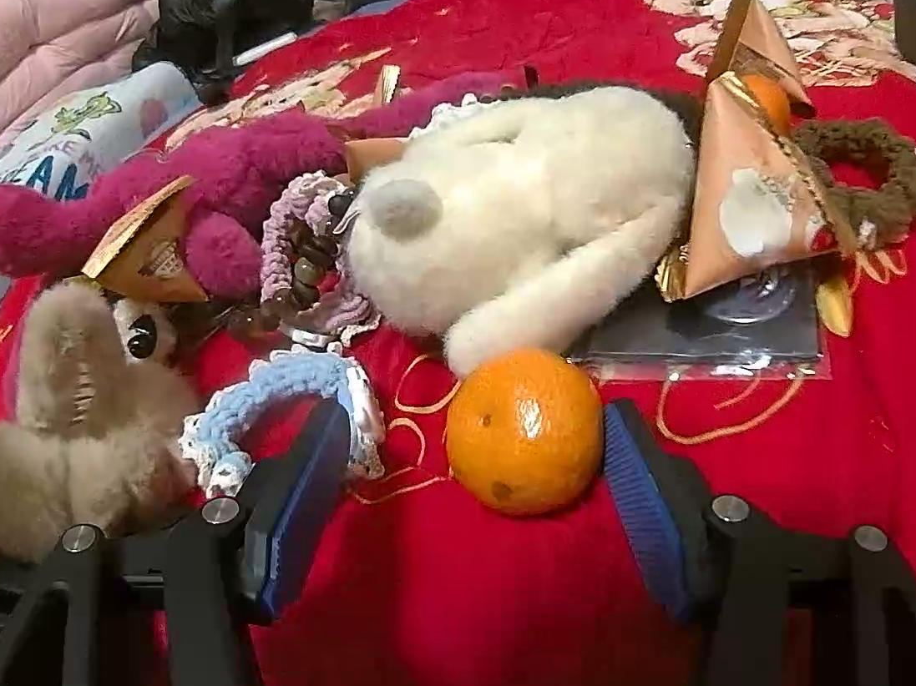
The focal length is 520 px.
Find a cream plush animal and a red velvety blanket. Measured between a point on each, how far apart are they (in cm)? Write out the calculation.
Cream plush animal: at (541, 202), depth ≈ 13.1 cm
Red velvety blanket: at (892, 460), depth ≈ 8.0 cm
Gap across the image ≈ 9.7 cm
Depth gap = 13.1 - 8.0 = 5.1 cm
Total distance = sqrt(gap across the image^2 + depth gap^2) = sqrt(9.7^2 + 5.1^2) = 11.0 cm
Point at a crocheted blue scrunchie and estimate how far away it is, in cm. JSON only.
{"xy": [284, 403], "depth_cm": 15.6}
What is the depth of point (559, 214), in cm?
13.1
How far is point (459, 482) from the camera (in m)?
0.116
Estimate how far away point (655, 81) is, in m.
0.255
